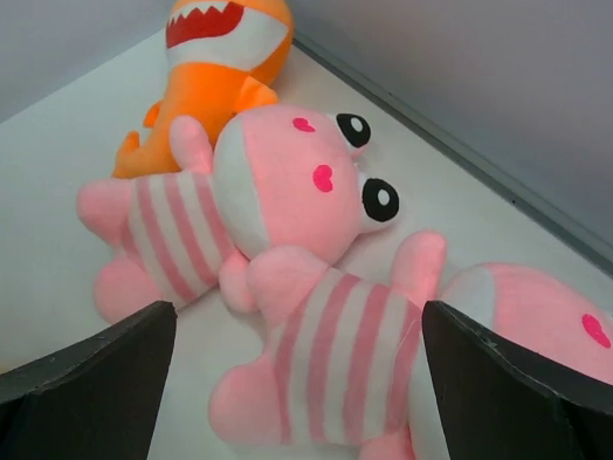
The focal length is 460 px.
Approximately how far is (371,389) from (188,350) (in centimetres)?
14.8

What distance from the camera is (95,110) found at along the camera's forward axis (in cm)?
49.0

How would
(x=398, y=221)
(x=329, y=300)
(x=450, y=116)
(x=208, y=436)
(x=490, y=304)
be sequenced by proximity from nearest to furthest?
(x=490, y=304) < (x=329, y=300) < (x=208, y=436) < (x=398, y=221) < (x=450, y=116)

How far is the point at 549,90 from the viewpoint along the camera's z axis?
0.988 ft

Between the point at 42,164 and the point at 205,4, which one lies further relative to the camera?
the point at 42,164

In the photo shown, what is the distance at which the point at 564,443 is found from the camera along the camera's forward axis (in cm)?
6.8

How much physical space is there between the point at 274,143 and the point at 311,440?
166 millimetres

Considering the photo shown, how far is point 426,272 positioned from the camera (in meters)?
0.222

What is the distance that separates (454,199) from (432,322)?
20.2 cm

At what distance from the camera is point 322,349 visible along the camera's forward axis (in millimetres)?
211

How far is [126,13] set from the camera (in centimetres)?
55.4

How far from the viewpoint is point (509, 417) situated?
0.086 metres

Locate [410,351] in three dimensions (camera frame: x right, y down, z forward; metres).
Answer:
(0.046, 0.054, 0.201)

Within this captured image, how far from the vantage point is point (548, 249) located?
28.7cm

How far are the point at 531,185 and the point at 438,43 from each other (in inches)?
5.29

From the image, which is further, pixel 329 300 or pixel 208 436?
pixel 208 436

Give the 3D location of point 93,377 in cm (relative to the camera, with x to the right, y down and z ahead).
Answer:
(-4.3, 3.0, 9.0)

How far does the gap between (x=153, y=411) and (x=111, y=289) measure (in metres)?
0.167

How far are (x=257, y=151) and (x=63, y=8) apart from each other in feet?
1.293

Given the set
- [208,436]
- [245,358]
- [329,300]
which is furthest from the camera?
[245,358]

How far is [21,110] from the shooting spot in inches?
20.66

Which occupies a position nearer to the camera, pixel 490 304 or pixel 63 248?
pixel 490 304

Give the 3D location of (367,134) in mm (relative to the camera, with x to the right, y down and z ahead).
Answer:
(43, -68, 326)
